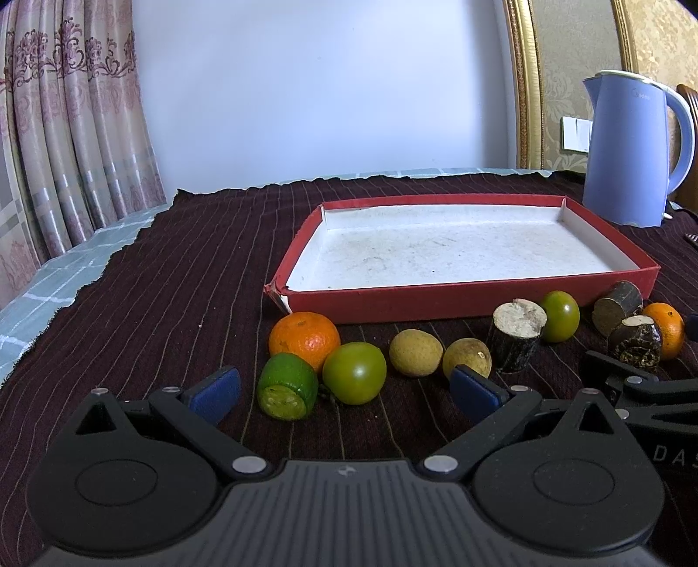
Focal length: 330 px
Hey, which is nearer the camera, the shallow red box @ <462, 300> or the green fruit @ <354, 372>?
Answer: green fruit
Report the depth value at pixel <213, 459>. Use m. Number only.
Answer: 0.061
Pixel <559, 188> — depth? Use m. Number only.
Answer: 0.487
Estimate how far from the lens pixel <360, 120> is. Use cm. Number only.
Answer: 85.2
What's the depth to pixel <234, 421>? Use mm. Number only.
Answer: 164
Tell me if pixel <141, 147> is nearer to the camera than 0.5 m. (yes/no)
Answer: no
